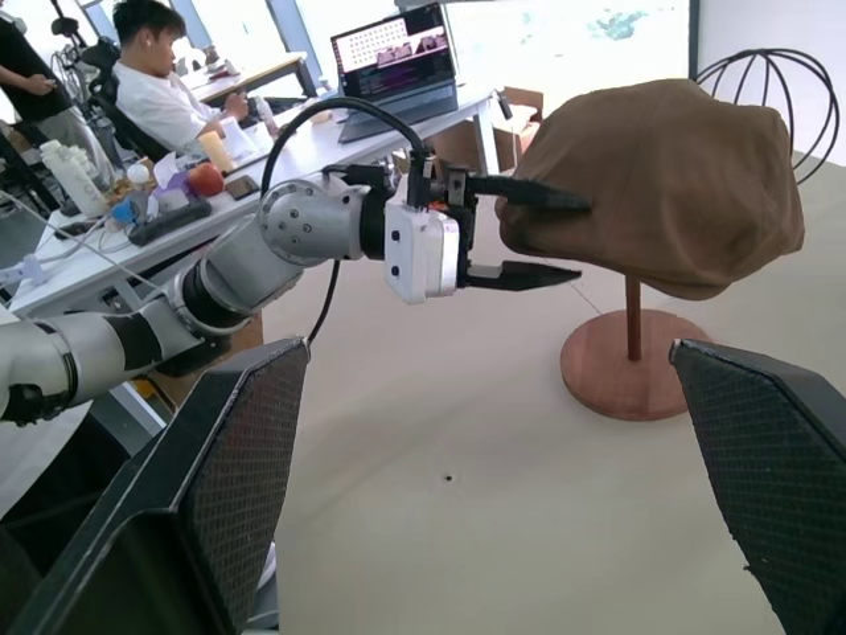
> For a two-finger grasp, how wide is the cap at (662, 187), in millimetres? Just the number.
185
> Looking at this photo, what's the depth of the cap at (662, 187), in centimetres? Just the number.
32.3
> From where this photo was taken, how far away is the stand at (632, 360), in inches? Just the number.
19.1
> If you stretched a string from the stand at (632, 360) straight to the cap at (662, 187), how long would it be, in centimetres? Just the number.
20.7
